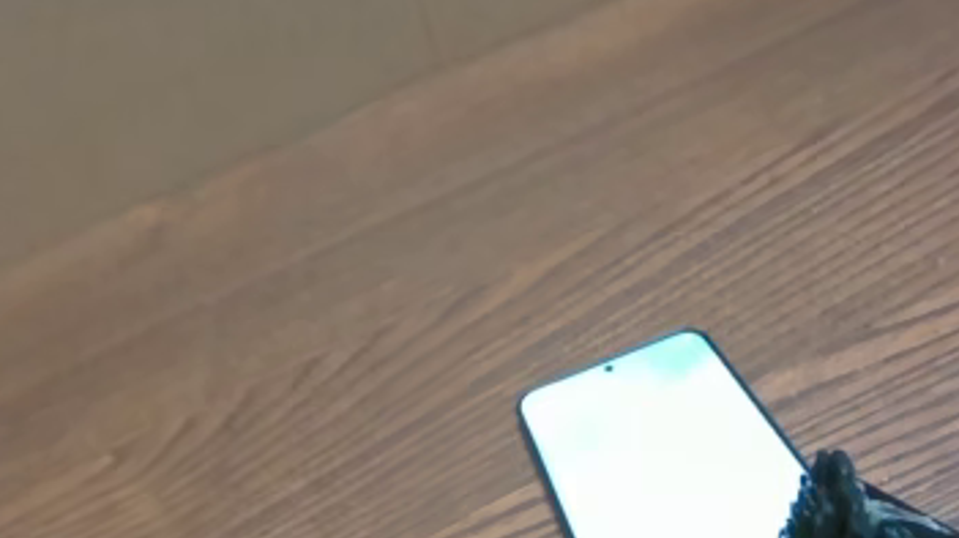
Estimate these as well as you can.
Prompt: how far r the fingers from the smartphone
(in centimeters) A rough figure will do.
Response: 23

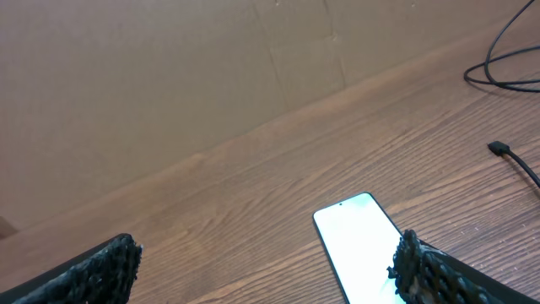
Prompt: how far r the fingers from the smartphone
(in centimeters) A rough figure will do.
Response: 23

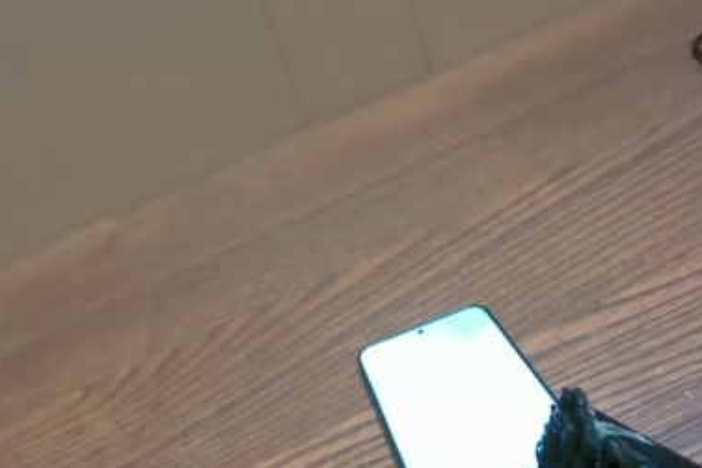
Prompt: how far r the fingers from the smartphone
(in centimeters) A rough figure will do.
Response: 23

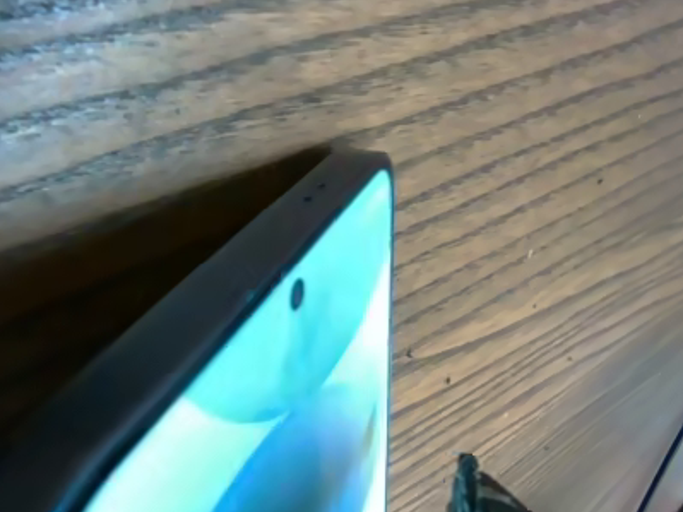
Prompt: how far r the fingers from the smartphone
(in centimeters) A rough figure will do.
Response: 4

